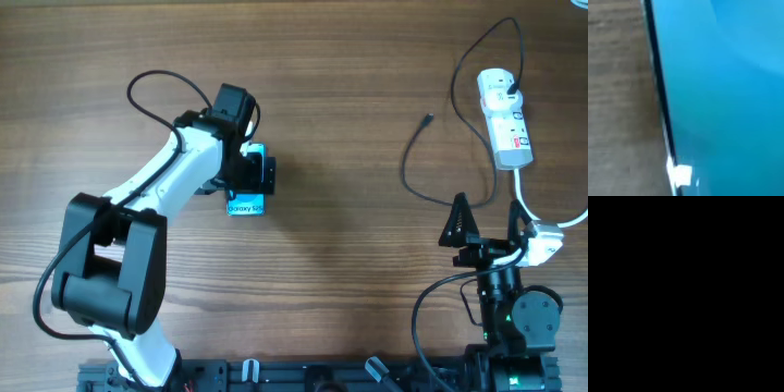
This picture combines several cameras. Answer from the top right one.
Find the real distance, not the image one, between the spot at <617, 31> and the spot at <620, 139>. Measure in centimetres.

2.9 cm

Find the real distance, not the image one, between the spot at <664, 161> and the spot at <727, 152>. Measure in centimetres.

2.1 cm

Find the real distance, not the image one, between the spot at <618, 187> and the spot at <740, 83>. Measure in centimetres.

4.9 cm

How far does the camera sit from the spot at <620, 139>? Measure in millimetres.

124 mm

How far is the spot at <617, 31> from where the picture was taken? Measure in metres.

0.112 m

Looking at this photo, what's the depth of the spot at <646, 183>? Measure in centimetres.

12.8 cm

